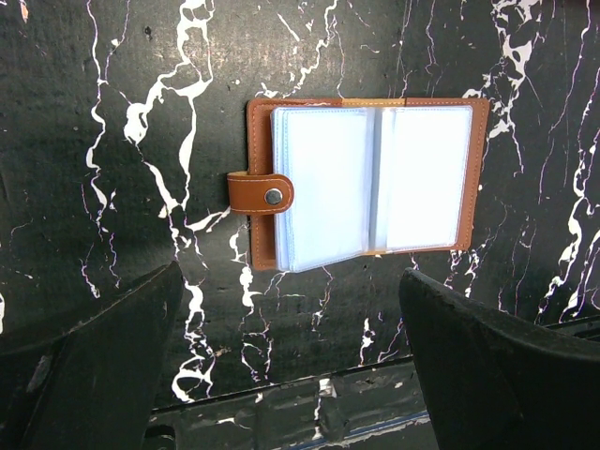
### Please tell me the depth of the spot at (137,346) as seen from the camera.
In camera coordinates, the spot at (137,346) has a depth of 4.2 in.

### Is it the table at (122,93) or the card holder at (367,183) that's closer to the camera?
Measured from the camera, the closer of the table at (122,93) and the card holder at (367,183) is the table.

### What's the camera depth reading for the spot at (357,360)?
The z-distance from the camera to the spot at (357,360) is 11.5 in.

